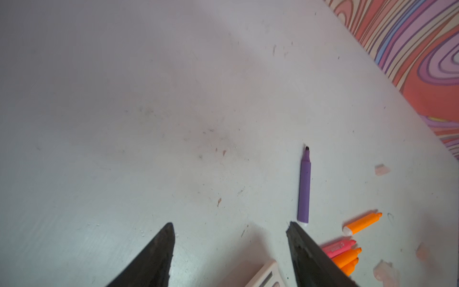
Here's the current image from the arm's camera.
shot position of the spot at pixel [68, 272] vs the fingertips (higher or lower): lower
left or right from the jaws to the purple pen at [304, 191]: right
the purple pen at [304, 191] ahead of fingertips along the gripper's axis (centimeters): 14.2
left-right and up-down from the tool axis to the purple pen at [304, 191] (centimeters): 12.5 to the right, 10.3 down
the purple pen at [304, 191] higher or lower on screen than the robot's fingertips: higher
